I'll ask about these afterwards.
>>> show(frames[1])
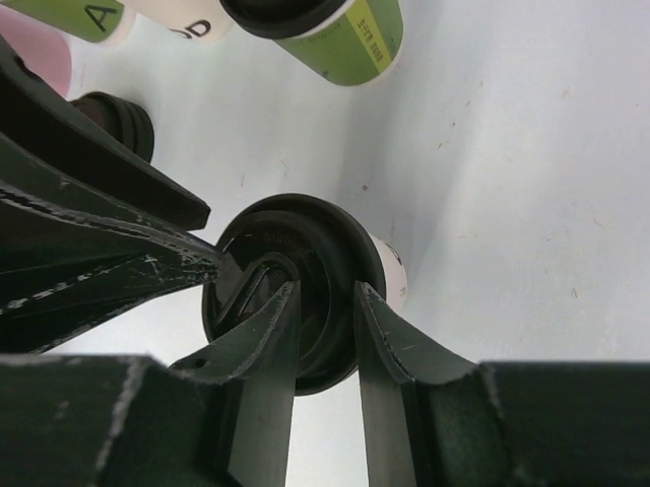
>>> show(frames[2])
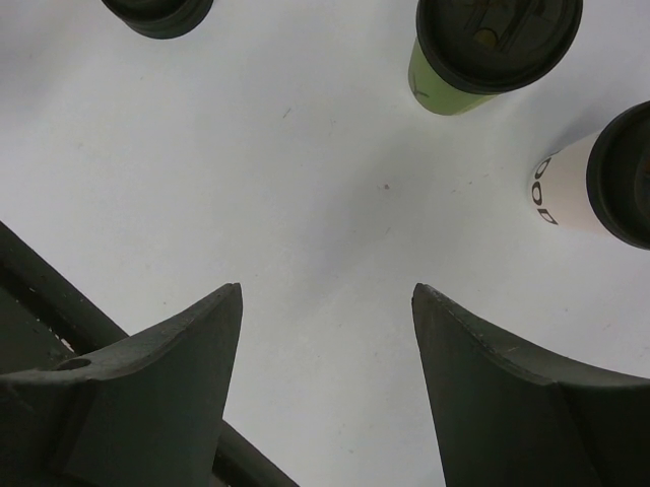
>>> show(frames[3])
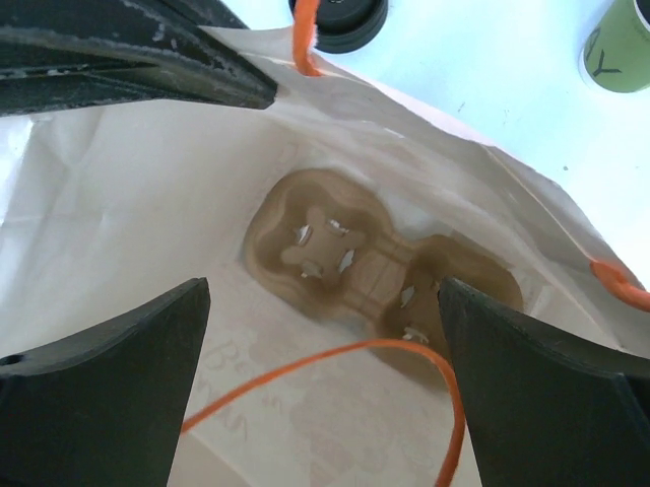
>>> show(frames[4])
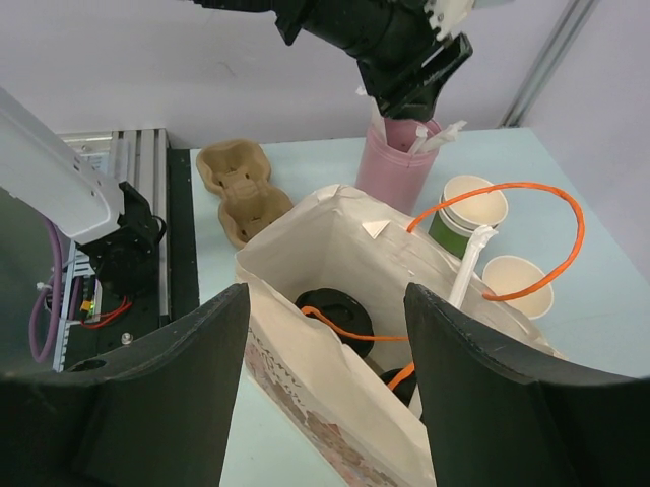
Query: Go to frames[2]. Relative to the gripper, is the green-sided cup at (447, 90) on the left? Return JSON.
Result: {"result": false}
